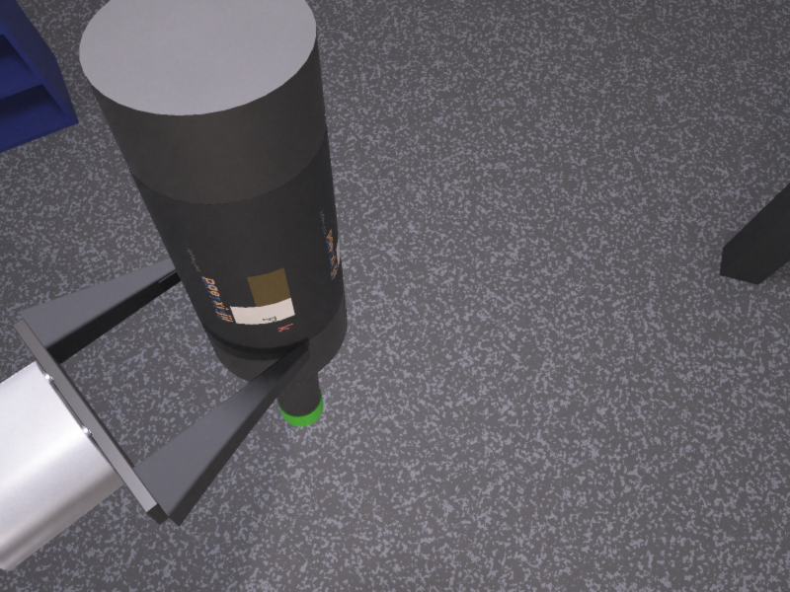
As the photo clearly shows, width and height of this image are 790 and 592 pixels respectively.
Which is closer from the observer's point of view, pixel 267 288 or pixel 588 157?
pixel 267 288

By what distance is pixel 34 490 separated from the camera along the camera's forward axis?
26.9 cm

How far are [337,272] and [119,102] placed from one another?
137 millimetres

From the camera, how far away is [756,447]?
1.257 m

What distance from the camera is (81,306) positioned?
329 millimetres

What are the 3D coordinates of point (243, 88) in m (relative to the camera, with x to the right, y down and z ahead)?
(-0.046, -0.063, 0.204)

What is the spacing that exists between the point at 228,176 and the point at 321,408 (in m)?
0.270

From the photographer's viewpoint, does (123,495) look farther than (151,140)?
Yes

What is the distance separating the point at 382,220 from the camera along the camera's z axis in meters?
1.442

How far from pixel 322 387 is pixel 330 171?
1074mm

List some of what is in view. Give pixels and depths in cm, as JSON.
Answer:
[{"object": "bottle", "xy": [232, 171], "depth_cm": 22.0}]

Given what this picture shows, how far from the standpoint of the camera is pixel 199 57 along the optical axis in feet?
0.696

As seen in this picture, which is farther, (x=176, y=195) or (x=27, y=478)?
(x=27, y=478)

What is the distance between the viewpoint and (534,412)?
4.224ft

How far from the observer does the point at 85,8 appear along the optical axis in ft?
5.473

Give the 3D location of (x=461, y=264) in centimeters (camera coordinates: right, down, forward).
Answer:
(13.9, -6.5, 140.1)

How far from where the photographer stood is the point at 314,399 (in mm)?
441

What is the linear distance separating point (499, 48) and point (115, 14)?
1503 millimetres
